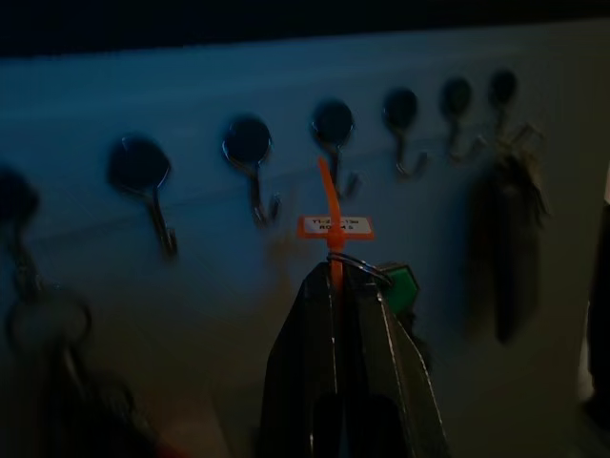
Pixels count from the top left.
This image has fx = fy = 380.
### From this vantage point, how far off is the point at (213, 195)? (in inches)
About 5.8 in.

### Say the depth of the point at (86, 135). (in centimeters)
About 12.3 cm.

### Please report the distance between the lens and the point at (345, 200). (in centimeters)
About 18.5 cm.

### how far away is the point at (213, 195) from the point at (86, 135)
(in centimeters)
About 4.6 cm.

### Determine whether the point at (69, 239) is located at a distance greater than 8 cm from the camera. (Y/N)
Y.

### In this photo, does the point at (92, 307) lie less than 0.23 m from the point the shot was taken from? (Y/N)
Y.

